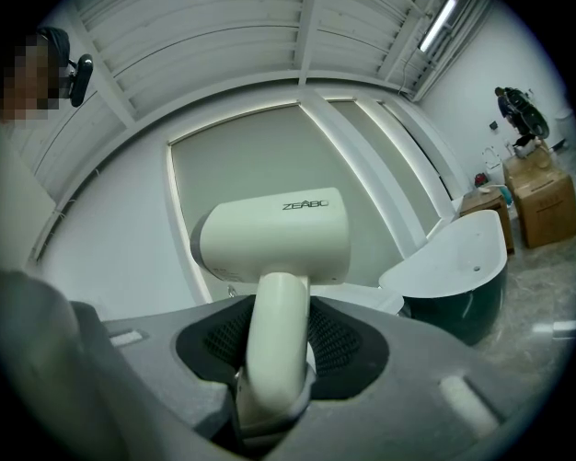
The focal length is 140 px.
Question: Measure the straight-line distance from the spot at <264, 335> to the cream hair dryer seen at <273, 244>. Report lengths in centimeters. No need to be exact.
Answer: They're about 5 cm apart.

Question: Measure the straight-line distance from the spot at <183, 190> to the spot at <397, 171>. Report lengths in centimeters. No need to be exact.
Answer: They're about 213 cm apart.

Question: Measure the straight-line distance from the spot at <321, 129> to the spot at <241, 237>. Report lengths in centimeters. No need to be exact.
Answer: They're about 161 cm apart.

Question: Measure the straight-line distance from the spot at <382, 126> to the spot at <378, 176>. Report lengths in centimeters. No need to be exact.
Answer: They're about 111 cm apart.

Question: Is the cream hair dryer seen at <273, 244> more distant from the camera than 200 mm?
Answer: no

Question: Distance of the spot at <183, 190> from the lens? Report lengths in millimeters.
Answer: It's 964 mm away.

